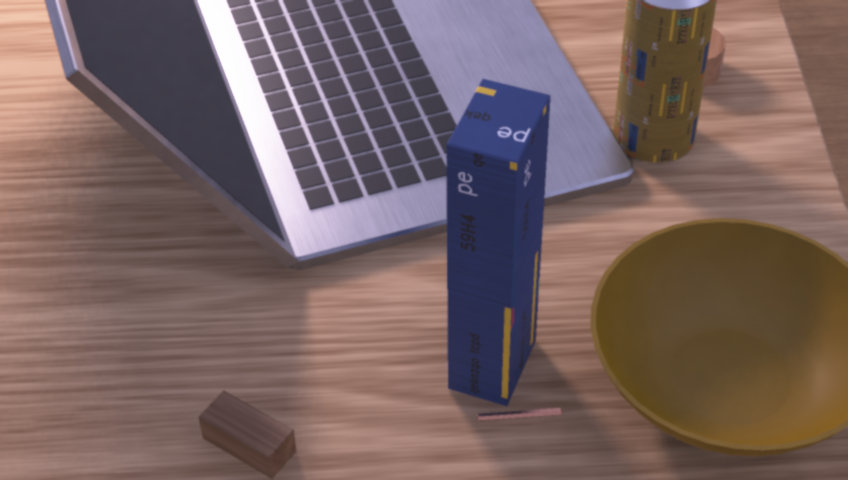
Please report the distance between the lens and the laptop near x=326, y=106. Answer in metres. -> about 1.021m
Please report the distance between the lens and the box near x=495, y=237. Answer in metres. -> about 0.769m
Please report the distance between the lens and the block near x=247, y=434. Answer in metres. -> about 0.832m
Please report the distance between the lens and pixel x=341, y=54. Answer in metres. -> about 1.055m
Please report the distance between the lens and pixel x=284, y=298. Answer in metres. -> about 0.924m
